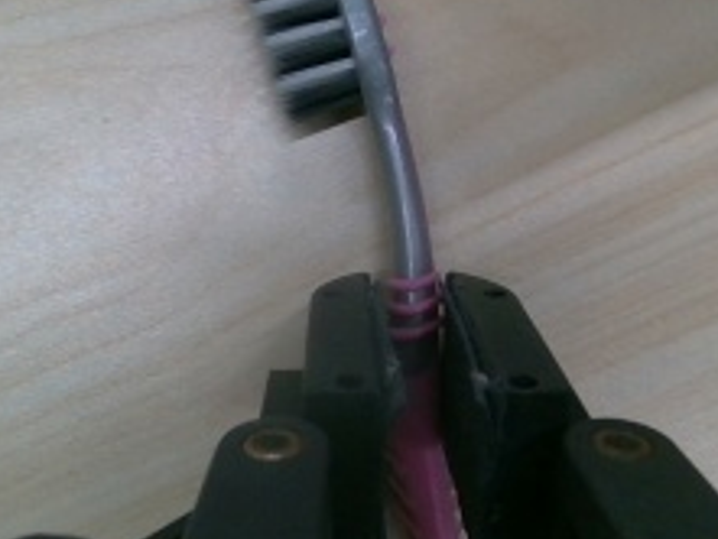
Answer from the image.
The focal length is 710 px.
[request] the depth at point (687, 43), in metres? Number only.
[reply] 0.121
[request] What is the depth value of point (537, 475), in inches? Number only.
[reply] 3.0
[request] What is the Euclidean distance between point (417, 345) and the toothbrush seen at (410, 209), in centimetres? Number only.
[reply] 2.0
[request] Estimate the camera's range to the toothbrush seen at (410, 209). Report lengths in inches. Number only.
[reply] 3.9
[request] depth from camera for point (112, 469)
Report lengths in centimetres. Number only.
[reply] 10.8
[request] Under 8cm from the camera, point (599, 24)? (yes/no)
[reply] no
